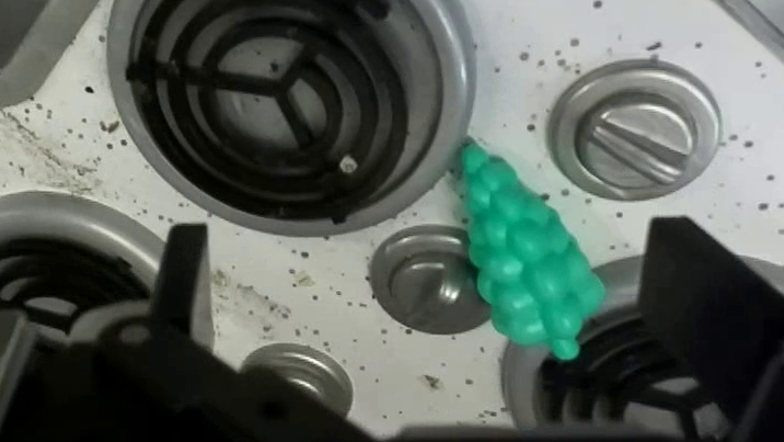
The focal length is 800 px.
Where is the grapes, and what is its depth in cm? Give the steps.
Position in the image: (528, 249)
Endpoints: (459, 157), (577, 353)
Apparent size = sqrt((577 - 459)^2 + (353 - 157)^2) = 229 px
True size: about 8.4 cm
Depth = focal length * true size / apparent size = 800 * 8.4 / 229 = 29.3 cm
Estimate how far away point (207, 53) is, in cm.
28.7
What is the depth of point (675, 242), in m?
0.15
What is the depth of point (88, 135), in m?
0.33
